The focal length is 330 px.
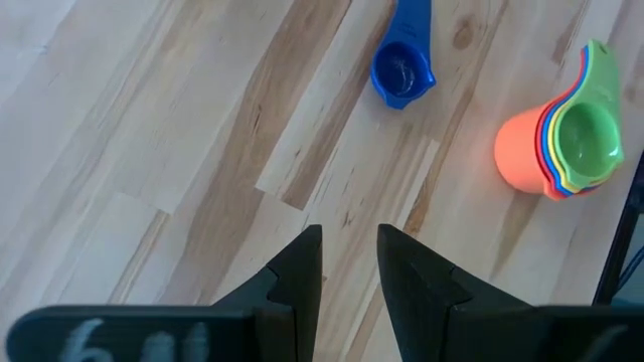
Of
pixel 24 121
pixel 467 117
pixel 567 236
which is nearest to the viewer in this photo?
pixel 24 121

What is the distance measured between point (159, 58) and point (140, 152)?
0.07 metres

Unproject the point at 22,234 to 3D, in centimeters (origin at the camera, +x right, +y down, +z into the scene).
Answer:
(-21.0, 3.6, 22.5)

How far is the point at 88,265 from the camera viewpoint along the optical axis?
0.23 m

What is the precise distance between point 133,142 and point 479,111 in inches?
12.04

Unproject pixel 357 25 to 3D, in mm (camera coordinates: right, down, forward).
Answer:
(30, -141, 290)

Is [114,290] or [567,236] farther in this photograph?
[567,236]

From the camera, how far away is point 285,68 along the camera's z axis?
0.27 m

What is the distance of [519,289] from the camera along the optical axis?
0.32 meters

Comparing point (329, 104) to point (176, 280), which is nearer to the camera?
point (176, 280)

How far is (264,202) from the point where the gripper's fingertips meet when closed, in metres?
0.17

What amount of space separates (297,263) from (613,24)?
1.568ft

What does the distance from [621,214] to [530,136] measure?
190 mm

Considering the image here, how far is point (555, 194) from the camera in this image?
0.26 m

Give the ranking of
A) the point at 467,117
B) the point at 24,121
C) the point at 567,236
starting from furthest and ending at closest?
the point at 567,236
the point at 467,117
the point at 24,121

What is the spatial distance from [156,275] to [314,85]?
195 mm

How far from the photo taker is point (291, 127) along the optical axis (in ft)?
0.89

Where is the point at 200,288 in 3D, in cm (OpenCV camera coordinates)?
(-9.5, 8.0, 25.0)

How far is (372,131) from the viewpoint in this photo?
289mm

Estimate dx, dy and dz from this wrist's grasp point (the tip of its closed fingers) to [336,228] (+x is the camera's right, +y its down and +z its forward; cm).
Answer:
(0.0, 1.9, 16.7)

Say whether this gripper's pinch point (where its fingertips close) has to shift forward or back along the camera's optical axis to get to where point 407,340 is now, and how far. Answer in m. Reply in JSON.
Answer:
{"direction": "back", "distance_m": 0.027}

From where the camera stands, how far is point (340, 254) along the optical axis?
27.7 centimetres

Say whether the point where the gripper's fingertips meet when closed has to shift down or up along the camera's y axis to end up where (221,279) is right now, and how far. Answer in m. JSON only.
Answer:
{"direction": "down", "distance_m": 0.055}

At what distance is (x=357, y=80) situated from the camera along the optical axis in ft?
0.94

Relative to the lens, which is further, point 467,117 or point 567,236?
point 567,236

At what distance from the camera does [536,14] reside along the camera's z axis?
337 mm

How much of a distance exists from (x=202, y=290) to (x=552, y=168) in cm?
29.1
